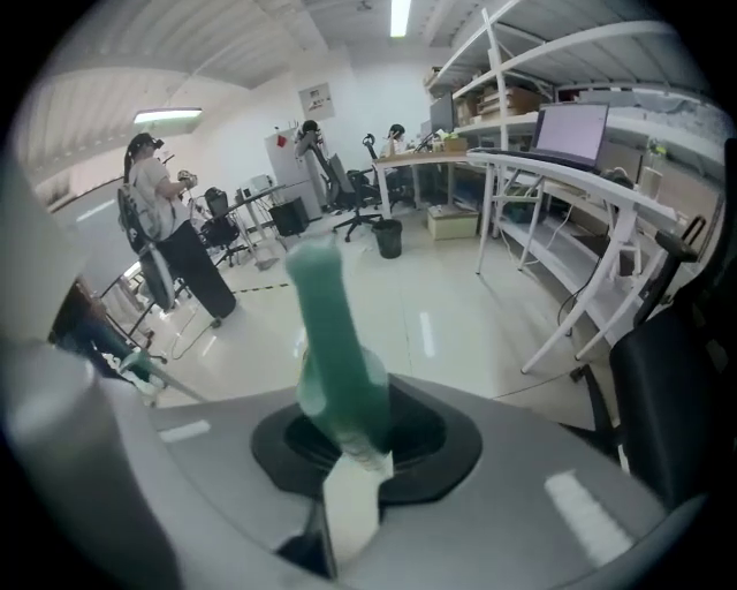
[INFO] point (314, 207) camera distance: 2.7 metres
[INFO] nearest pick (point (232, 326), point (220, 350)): Point (220, 350)
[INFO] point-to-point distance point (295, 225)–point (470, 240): 2.3 metres
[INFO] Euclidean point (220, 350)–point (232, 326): 0.2 metres
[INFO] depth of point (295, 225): 2.4 metres
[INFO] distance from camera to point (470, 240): 1.4 metres
